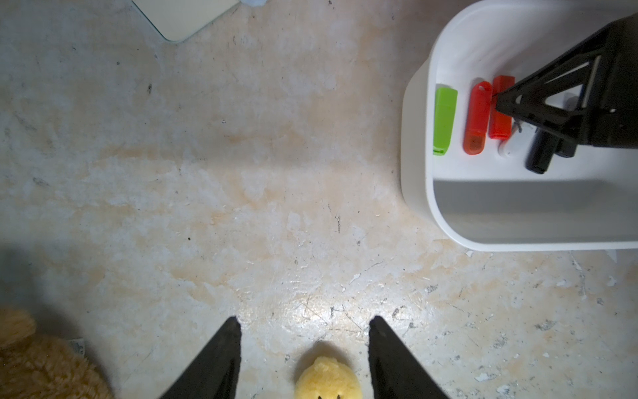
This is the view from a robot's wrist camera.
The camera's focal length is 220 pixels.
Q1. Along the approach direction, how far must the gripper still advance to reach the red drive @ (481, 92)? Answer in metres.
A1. Estimated 0.17 metres.

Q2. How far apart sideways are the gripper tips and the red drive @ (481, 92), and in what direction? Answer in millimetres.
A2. About 160 millimetres to the right, I think.

